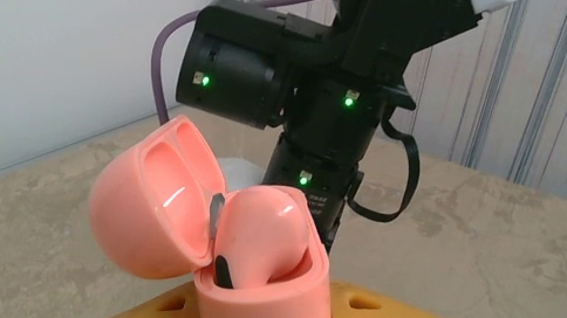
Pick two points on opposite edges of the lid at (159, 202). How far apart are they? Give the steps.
Physical span ≈ 2.1 cm
Edge pixels: (125, 151), (202, 266)
Span in pixels = sqrt((202 - 125)^2 + (266 - 151)^2) = 138 px
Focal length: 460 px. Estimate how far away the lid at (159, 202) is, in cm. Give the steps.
Distance = focal length * physical span / span in pixels = 460 * 2.1 / 138 = 7.0 cm
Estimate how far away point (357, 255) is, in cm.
49.1
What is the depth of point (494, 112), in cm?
71.8
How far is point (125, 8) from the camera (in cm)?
76.5
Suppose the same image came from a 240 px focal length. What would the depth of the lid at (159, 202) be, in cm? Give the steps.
Distance = focal length * physical span / span in pixels = 240 * 2.1 / 138 = 3.7 cm
